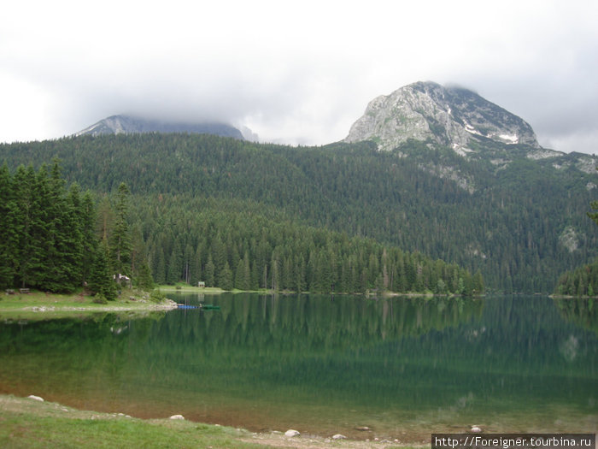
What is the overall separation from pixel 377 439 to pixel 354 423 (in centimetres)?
257

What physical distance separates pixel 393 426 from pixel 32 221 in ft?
193

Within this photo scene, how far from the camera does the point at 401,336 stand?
58.2 metres

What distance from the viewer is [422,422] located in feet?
76.9

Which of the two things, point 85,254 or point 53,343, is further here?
point 85,254

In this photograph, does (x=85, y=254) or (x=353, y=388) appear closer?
(x=353, y=388)

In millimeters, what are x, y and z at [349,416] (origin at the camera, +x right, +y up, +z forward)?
(2612, -9832, 23938)

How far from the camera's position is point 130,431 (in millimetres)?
15758

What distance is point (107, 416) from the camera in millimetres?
19391

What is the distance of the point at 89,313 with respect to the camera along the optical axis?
62062 millimetres

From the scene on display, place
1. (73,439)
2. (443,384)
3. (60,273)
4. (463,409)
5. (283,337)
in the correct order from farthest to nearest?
(60,273) > (283,337) > (443,384) > (463,409) > (73,439)

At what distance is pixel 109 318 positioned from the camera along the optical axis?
5853 centimetres

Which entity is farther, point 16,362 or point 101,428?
point 16,362

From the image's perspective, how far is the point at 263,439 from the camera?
1812 cm

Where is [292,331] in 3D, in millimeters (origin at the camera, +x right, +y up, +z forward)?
(-798, -13302, 58031)

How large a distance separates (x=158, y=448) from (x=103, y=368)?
19333mm

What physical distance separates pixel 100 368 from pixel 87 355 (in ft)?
14.5

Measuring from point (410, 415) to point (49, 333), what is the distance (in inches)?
1365

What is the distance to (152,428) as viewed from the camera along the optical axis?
16875 millimetres

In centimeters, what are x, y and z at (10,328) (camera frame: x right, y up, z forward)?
(-2727, -986, 4406)

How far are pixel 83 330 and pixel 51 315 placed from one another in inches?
529

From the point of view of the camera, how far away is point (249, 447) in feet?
51.3

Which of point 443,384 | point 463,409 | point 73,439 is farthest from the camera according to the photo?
point 443,384
